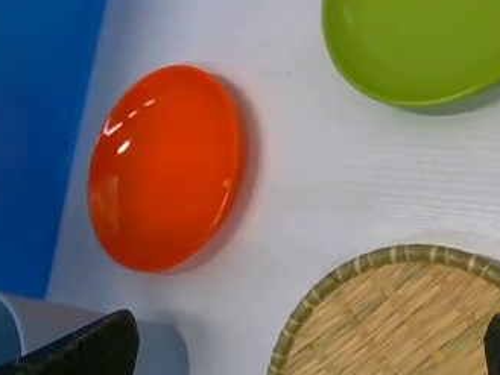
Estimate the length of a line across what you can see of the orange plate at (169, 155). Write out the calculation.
Real size ≈ 14.8 cm
Edges: (133, 267), (198, 70)
Size in the image = √((198 − 133)² + (267 − 70)²) = 207 px
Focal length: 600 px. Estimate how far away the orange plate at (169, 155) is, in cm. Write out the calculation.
Depth = focal length × real size / size in the image = 600 × 14.8 / 207 = 42.9 cm
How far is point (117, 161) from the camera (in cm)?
45.5
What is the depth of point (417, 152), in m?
0.34
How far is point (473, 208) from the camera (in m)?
0.32
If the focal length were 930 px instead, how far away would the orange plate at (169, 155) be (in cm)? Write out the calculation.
Depth = focal length × real size / size in the image = 930 × 14.8 / 207 = 66.5 cm
